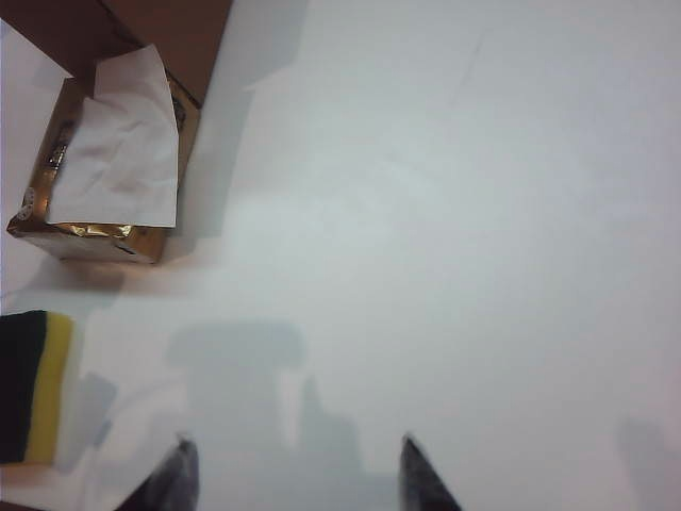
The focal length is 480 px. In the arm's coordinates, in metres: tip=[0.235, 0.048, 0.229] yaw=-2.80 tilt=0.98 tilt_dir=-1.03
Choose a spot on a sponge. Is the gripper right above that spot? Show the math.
Sponge: at (36, 335)
Going straight down, the gripper lands at: (430, 455)
Gap right in the picture ≈ -0.271 m
Gap up in the picture ≈ 0.072 m
Picture right, in the arm's axes = (cos(yaw), sin(yaw)) = (cos(-2.80), sin(-2.80)) = (-0.942, -0.335)
Picture up, in the arm's axes = (-sin(yaw), cos(yaw)) = (0.335, -0.942)
Move = gap right × picture right + gap up × picture up = -0.271 × (-0.942, -0.335) + 0.072 × (0.335, -0.942) = (0.279, 0.023) m
Goal = tip + move = (0.235, 0.048) + (0.279, 0.023) = (0.514, 0.071) m
Distance to move = √(0.279² + 0.023²) = 0.280 m
Lined up (within 0.02 m)? 0.280 ≥ 0.02, so no
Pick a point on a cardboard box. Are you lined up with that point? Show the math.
Cardboard box: at (79, 32)
Going straight down, the gripper lands at: (430, 455)
Gap right in the picture ≈ -0.220 m
Gap up in the picture ≈ 0.267 m
Picture right, in the arm's axes = (cos(yaw), sin(yaw)) = (cos(-2.80), sin(-2.80)) = (-0.942, -0.335)
Picture up, in the arm's axes = (-sin(yaw), cos(yaw)) = (0.335, -0.942)
Move = gap right × picture right + gap up × picture up = -0.220 × (-0.942, -0.335) + 0.267 × (0.335, -0.942) = (0.297, -0.178) m
Goal = tip + move = (0.235, 0.048) + (0.297, -0.178) = (0.532, -0.130) m
Distance to move = √(0.297² + (-0.178)²) = 0.346 m
Lined up (within 0.02 m)? 0.346 ≥ 0.02, so no
